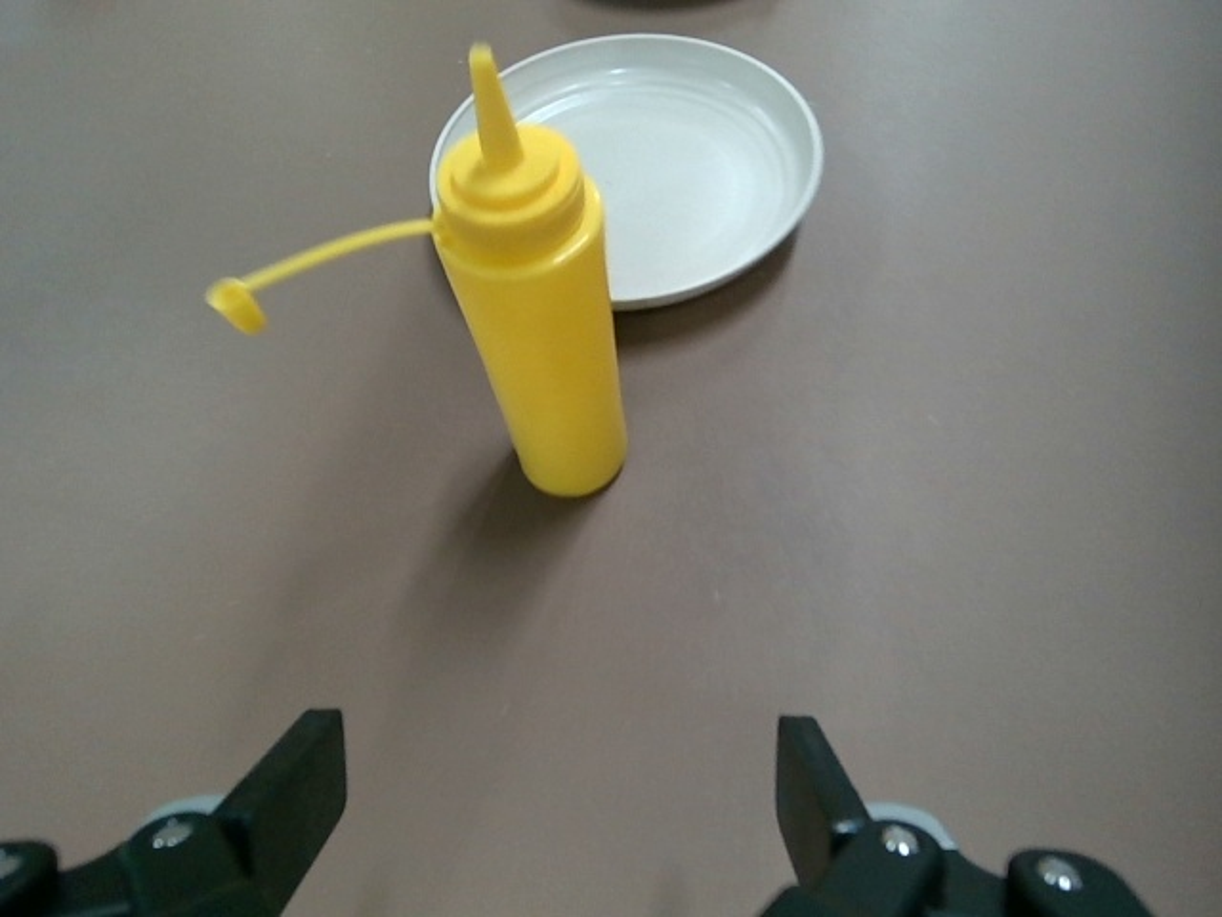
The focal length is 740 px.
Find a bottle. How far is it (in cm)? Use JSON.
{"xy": [520, 239], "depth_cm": 18.6}
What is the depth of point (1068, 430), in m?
0.309
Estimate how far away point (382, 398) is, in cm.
34.3
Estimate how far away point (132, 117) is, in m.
0.463
